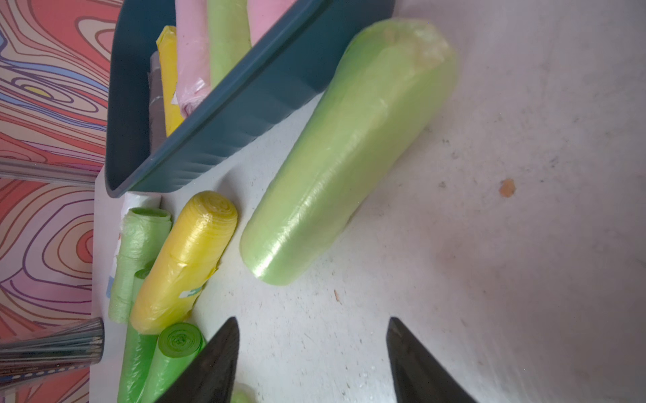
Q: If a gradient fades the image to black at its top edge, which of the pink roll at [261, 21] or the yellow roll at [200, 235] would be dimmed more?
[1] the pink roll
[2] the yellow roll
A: 1
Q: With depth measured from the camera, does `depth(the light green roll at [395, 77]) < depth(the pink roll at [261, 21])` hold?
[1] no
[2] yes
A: 2
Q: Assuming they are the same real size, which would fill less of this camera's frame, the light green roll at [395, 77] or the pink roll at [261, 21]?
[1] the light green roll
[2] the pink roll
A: 2
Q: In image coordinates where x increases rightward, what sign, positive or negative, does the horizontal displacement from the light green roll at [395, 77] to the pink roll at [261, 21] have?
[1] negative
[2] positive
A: 1
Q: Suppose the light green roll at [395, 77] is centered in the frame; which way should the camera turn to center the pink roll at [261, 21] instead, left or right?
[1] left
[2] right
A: 1
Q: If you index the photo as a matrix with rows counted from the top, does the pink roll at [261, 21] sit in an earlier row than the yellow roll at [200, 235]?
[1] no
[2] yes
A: 2
